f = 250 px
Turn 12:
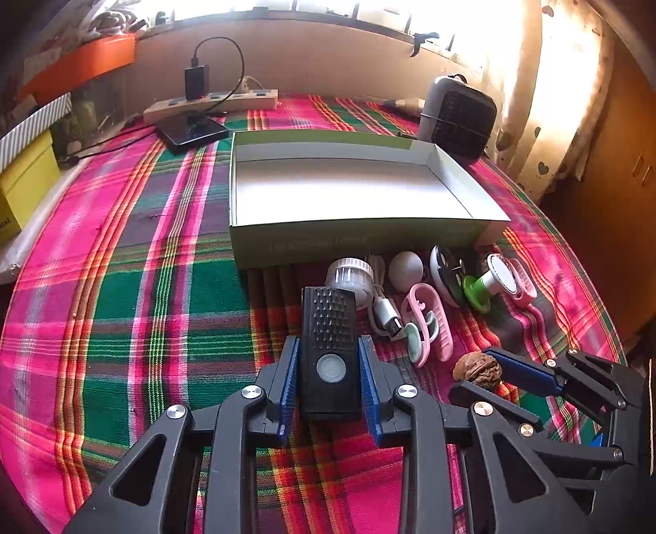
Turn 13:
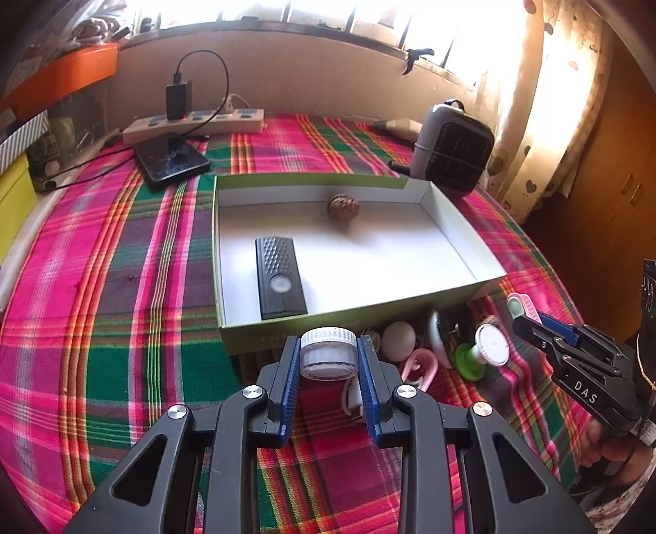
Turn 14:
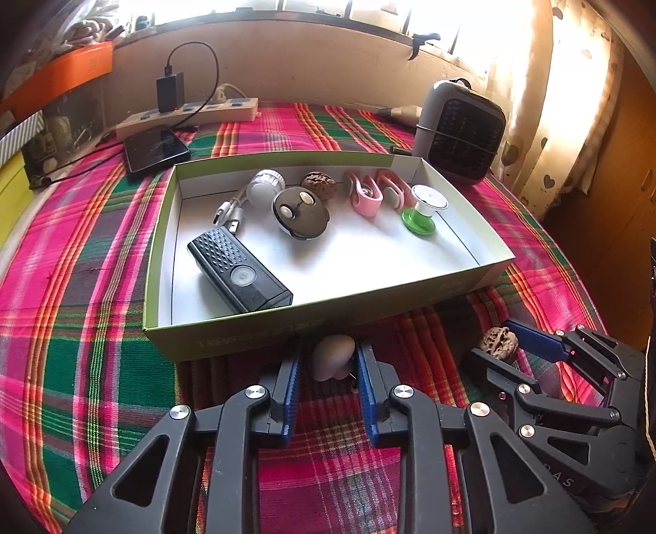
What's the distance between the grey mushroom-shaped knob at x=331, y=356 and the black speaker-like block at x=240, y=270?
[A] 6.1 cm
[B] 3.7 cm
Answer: [A]
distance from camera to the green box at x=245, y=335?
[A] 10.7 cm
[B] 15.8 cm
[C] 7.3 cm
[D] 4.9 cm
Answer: [A]
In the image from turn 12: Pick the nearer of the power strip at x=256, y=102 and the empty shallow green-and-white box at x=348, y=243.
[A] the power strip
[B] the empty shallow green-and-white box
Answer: [B]
